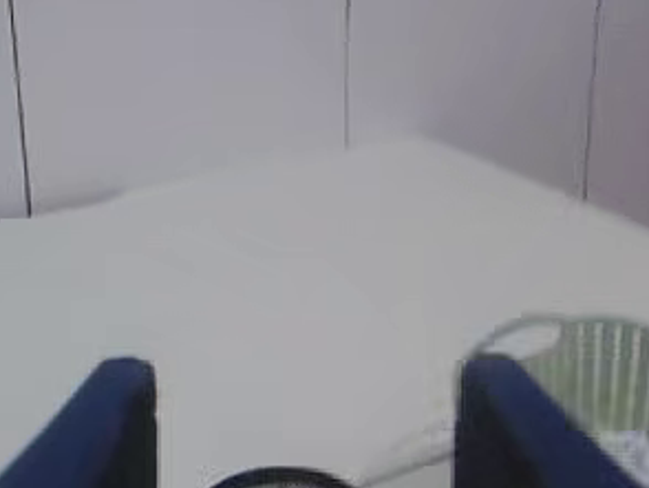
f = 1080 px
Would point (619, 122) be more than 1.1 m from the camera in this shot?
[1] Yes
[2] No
1
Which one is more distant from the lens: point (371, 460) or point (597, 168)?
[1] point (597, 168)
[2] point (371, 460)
1
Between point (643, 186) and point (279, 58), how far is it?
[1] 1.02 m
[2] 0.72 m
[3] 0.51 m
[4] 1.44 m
2
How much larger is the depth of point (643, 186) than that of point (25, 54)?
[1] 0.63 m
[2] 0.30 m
1
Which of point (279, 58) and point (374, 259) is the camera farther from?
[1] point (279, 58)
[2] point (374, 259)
1
